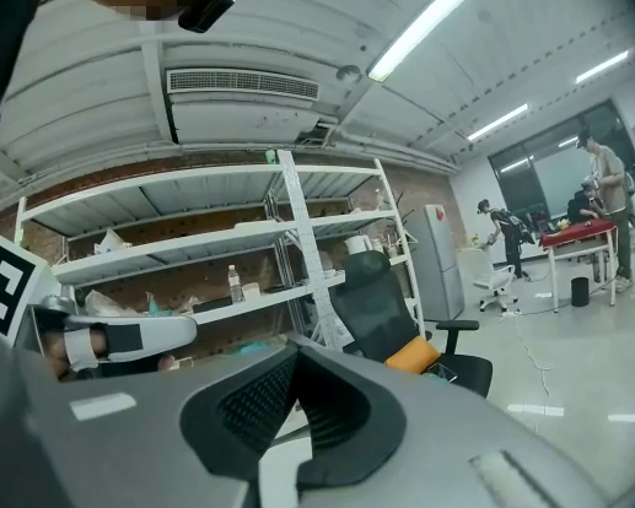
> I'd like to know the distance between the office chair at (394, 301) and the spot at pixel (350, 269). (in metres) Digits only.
0.35
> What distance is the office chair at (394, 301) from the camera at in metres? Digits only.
1.01
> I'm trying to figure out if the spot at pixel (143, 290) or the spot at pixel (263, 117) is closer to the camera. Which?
spot at pixel (143, 290)
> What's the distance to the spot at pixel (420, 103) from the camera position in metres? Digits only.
1.91
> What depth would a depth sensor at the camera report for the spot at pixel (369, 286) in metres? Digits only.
0.98
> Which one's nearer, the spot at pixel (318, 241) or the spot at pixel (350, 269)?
spot at pixel (350, 269)
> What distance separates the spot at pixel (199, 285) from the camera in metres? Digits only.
1.35
